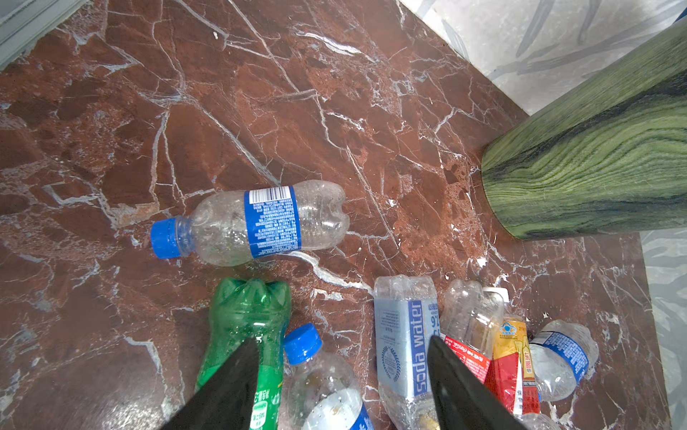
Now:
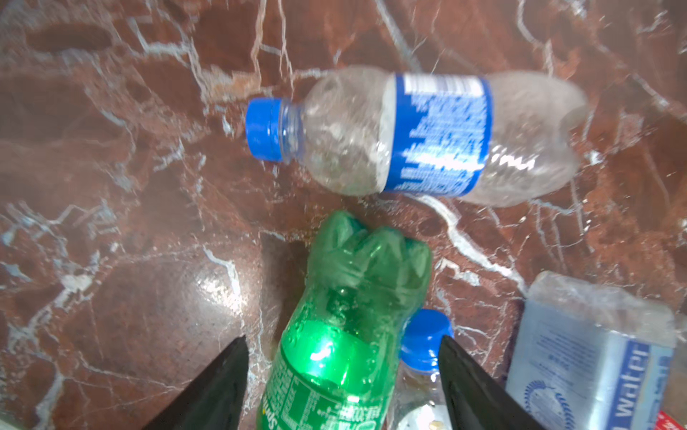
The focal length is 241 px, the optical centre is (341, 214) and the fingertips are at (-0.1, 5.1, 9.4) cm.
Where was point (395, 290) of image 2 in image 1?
[266, 315]
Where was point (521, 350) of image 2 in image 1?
[377, 333]
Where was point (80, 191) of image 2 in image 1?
[1, 323]
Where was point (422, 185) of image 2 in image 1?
[273, 249]
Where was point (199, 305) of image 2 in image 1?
[124, 386]
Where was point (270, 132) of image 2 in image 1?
[169, 240]
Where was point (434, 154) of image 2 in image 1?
[272, 232]
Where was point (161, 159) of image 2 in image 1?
[79, 278]
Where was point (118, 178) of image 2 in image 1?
[38, 303]
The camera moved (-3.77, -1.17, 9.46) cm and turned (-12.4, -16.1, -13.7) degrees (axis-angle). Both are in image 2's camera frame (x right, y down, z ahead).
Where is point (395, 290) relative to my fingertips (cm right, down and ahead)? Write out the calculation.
Same point in image 1: (266, 315)
Lens distortion: small
With the camera's turn undone = (266, 315) rotated by (12.4, 16.1, 13.7) degrees = (324, 244)
Parallax in x = 324 - 395 = -71 px
Pixels from centre = 324 - 341 = -17 px
Depth = (focal length · move right - pixels from centre · move ahead) / parallax = (241 · (-3.77) - (-17) · 9.46) / (-71) = (-908.57 - (-160.82)) / (-71) = -747.75 / (-71) = 10.5 cm
Right of the camera ≈ 2.3 cm
Down from the camera ≈ 3.1 cm
Offset = (right, down, depth) - fingertips = (2.3, 3.1, 10.5) - (-0.1, 5.1, 9.4) = (2.4, -2.0, 1.1) cm
Would the fingertips close on that exact spot? no
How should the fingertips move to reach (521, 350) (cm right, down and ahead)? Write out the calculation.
Same point in image 1: (377, 333)
Lens distortion: small
With the camera's turn undone = (377, 333) rotated by (12.4, 16.1, 13.7) degrees = (421, 292)
Parallax in x = 421 - 521 = -100 px
Pixels from centre = 421 - 341 = 80 px
Depth = (focal length · move right - pixels from centre · move ahead) / parallax = (241 · (-3.77) - 80 · 9.46) / (-100) = (-908.57 - 756.8) / (-100) = -1665.37 / (-100) = 16.7 cm
Right of the camera ≈ 12.5 cm
Down from the camera ≈ 8.9 cm
Offset = (right, down, depth) - fingertips = (12.5, 8.9, 16.7) - (-0.1, 5.1, 9.4) = (12.6, 3.8, 7.3) cm
Would the fingertips close on that exact spot? no
